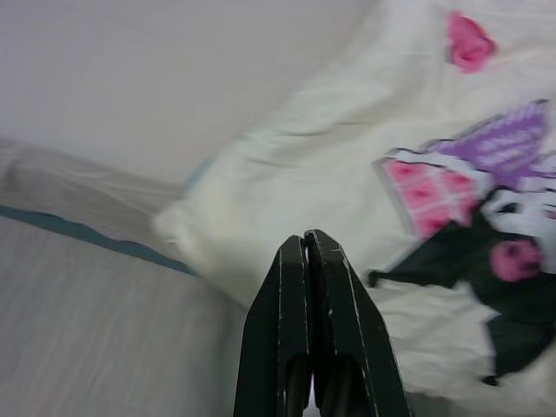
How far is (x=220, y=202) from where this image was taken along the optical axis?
1.030 ft

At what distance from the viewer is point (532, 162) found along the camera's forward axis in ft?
1.09

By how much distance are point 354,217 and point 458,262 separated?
98mm

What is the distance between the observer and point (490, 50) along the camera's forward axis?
15.23 inches

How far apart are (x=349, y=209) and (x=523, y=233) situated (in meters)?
0.15

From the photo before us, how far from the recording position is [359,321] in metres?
0.07

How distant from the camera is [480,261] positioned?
304 millimetres

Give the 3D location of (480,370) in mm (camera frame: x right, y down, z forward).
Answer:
(186, 151, 328)

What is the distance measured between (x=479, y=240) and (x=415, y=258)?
0.191 feet

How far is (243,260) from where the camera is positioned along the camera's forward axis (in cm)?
31.0

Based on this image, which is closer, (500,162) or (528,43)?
(500,162)

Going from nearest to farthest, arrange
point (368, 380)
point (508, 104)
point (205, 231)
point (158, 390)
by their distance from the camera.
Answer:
1. point (368, 380)
2. point (205, 231)
3. point (508, 104)
4. point (158, 390)

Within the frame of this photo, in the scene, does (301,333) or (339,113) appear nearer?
(301,333)

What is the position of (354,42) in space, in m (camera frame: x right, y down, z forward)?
(0.076, -0.177, 0.371)

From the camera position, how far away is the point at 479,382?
33.6 centimetres

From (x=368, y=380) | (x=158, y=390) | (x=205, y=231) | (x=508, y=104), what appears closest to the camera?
(x=368, y=380)

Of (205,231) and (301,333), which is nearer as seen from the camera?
(301,333)

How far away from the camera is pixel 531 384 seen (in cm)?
32.8

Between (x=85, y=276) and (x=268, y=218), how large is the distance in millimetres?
728

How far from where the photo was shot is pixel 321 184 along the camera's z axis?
12.75 inches

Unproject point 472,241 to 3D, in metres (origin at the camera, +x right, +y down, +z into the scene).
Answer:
(0.166, 0.028, 0.307)

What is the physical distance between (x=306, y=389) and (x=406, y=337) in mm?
294

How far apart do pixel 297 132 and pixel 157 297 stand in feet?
2.13
